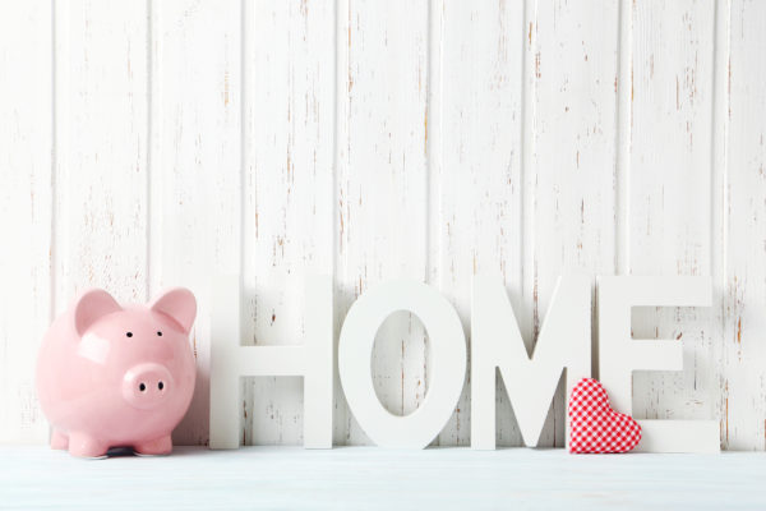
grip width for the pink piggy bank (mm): 105
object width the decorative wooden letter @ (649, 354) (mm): 91
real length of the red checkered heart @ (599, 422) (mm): 57
